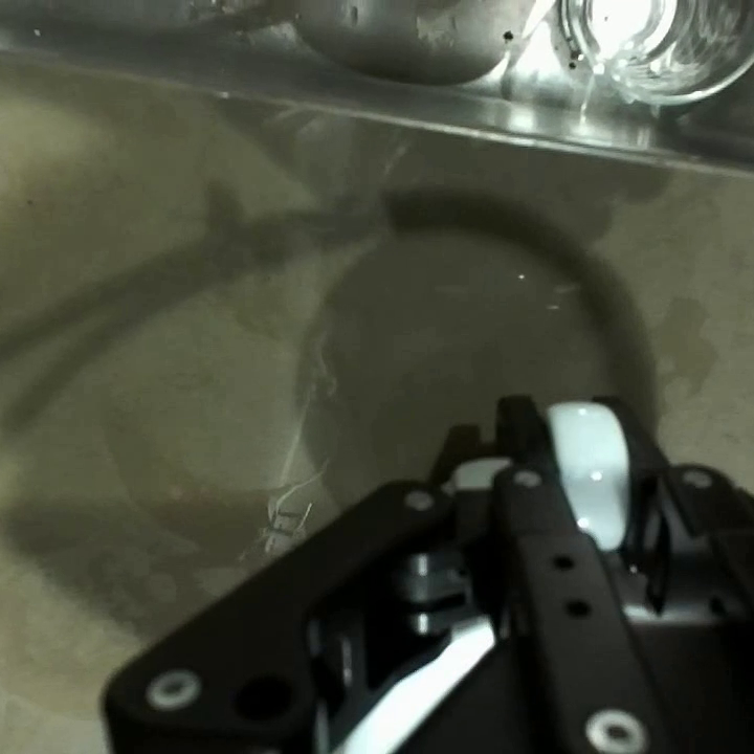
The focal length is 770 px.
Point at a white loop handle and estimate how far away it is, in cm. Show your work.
Position in the image: (592, 478)
Opposite edges: (581, 401), (611, 551)
Span in pixels = sqrt((611 - 581)**2 + (551 - 401)**2) = 153 px
True span ~ 3.0 cm
Depth = focal length * true span / span in pixels = 770 * 3.0 / 153 = 15.1 cm
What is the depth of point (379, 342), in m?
0.194
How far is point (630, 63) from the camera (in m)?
0.333
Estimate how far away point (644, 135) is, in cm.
29.4
